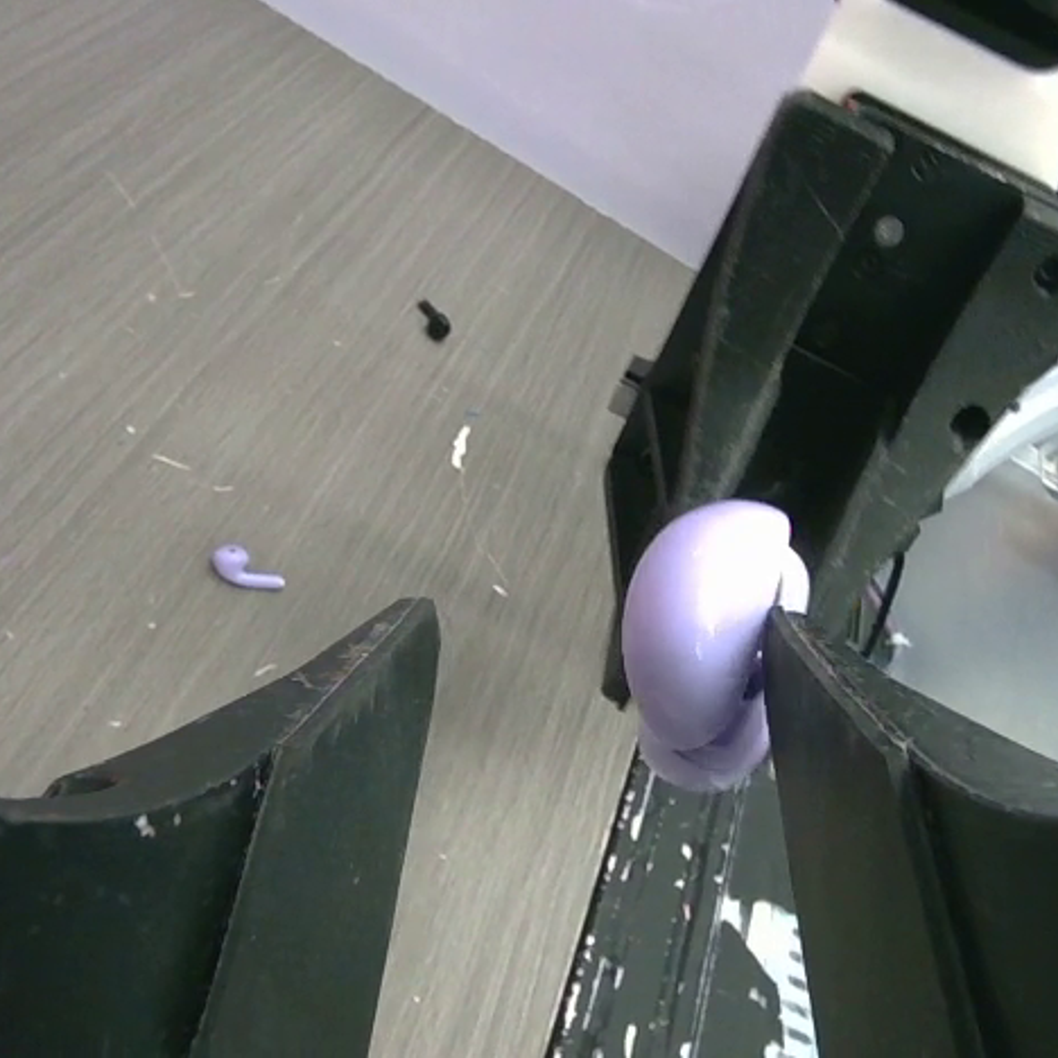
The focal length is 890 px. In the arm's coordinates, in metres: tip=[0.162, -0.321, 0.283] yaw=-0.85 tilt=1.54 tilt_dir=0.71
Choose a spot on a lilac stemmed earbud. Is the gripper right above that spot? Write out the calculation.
Lilac stemmed earbud: at (706, 584)
Where the gripper would land: (321, 941)
Error right in the picture ≈ 0.011 m
Error up in the picture ≈ -0.001 m
Picture right, in the arm's axes = (cos(yaw), sin(yaw)) = (cos(-0.85), sin(-0.85)) = (0.660, -0.751)
Picture up, in the arm's axes = (-sin(yaw), cos(yaw)) = (0.751, 0.660)
Move = error right * picture right + error up * picture up = 0.011 * (0.660, -0.751) + (-0.001) * (0.751, 0.660) = (0.007, -0.009) m
Target = tip + move = (0.162, -0.321) + (0.007, -0.009) = (0.169, -0.330) m
Distance to move = sqrt(0.007^2 + (-0.009)^2) = 0.011 m
Lined up (within 0.02 m)? 0.011 < 0.02, so yes
